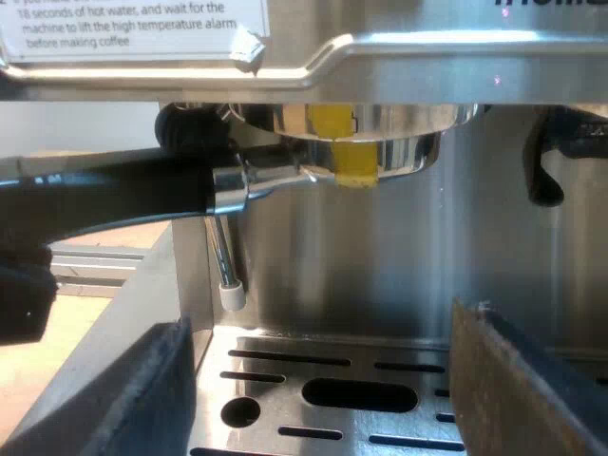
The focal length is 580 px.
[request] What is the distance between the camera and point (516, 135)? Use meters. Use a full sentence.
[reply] The depth of point (516, 135) is 0.270 meters.
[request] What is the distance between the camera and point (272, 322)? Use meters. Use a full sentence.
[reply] The depth of point (272, 322) is 0.330 meters.
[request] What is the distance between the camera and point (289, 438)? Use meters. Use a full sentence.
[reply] The depth of point (289, 438) is 0.266 meters.
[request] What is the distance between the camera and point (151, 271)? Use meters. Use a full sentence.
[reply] The depth of point (151, 271) is 0.405 meters.
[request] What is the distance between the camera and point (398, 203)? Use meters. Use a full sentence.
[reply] The depth of point (398, 203) is 0.288 meters.
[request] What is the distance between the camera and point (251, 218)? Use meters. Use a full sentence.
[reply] The depth of point (251, 218) is 0.298 meters.
